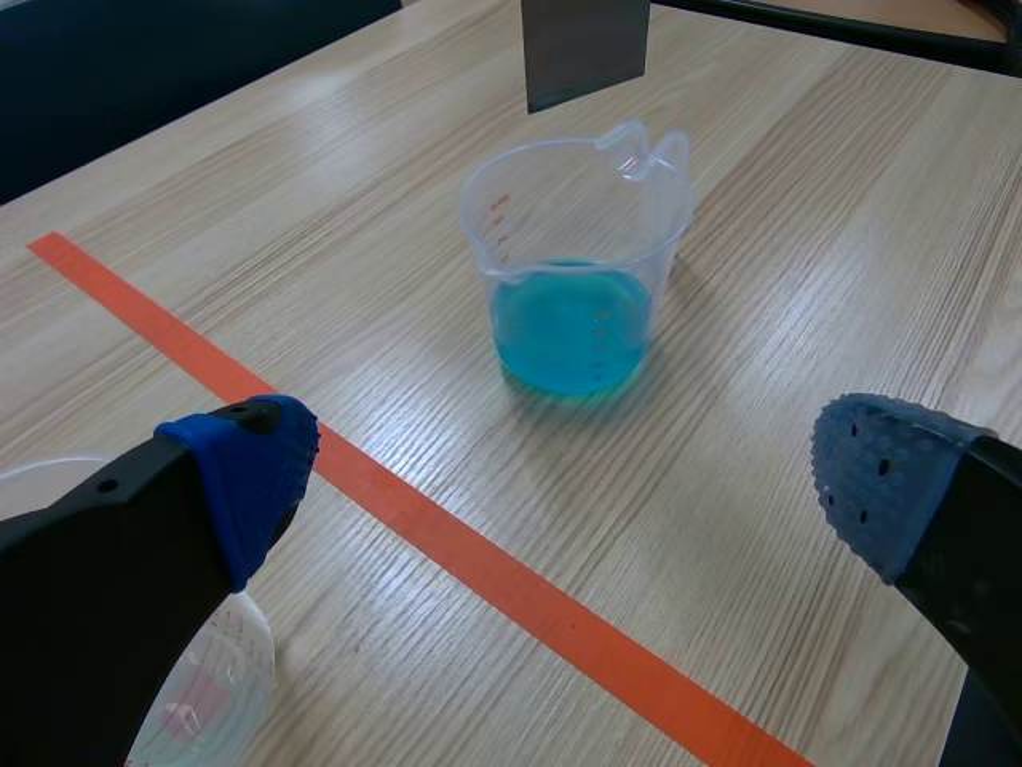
### Hey, how wide's the blue-solution cup?
About 3.0 inches

### Work out how far the blue-solution cup is from the camera's viewpoint.
About 11.9 inches

### How long is the blue-solution cup, as best you can tell?
About 4.3 inches

